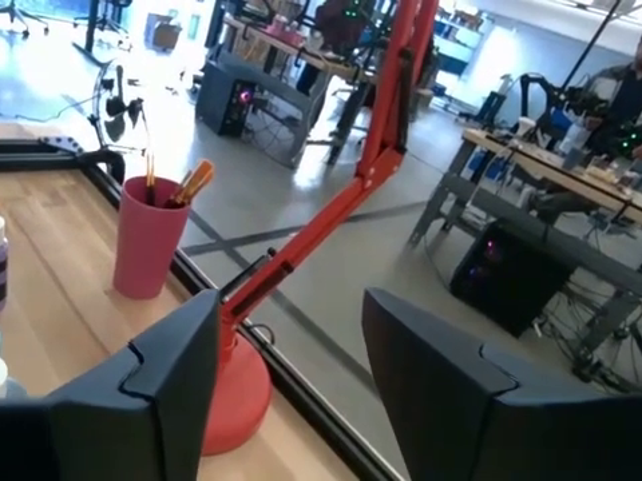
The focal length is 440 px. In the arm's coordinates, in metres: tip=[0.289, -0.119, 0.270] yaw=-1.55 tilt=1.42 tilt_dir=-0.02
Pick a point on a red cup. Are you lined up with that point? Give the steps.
Red cup: pixel (149, 241)
Going straight down, the gripper lands: below the picture
Offset right in the picture ≈ -0.082 m
Offset up in the picture ≈ 0.319 m
Picture right, in the arm's axes = (cos(yaw), sin(yaw)) = (cos(-1.55), sin(-1.55)) = (0.021, -1.000)
Picture up, in the arm's axes = (-sin(yaw), cos(yaw)) = (1.000, 0.021)
Move = offset right * picture right + offset up * picture up = -0.082 * (0.021, -1.000) + 0.319 * (1.000, 0.021) = (0.317, 0.089) m
Goal = tip + move = (0.289, -0.119) + (0.317, 0.089) = (0.606, -0.030) m
Length of the move = sqrt(0.317^2 + 0.089^2) = 0.329 m
Lined up (within 0.02 m)? 0.329 >= 0.02, so no
